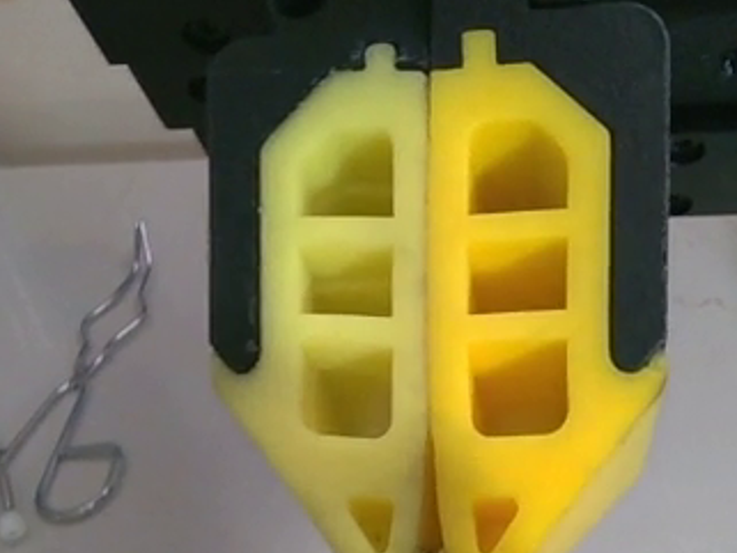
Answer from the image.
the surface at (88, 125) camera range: 825 millimeters
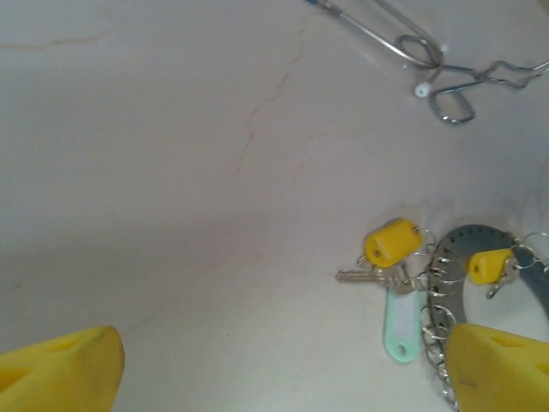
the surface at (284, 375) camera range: 171 millimeters
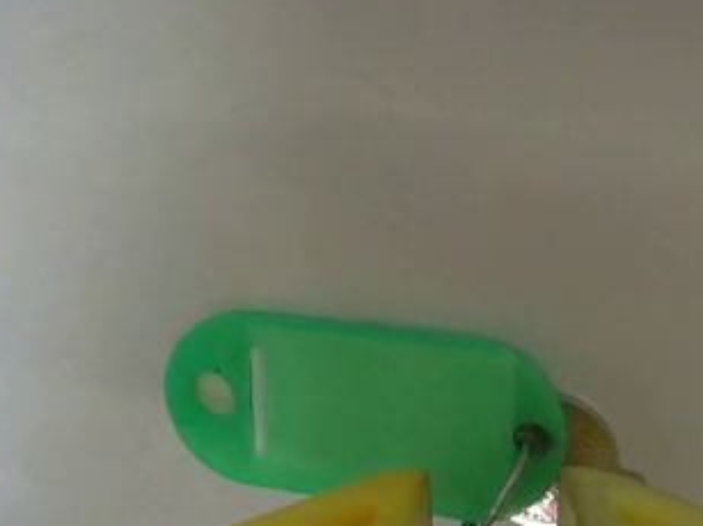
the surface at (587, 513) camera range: 79 millimeters
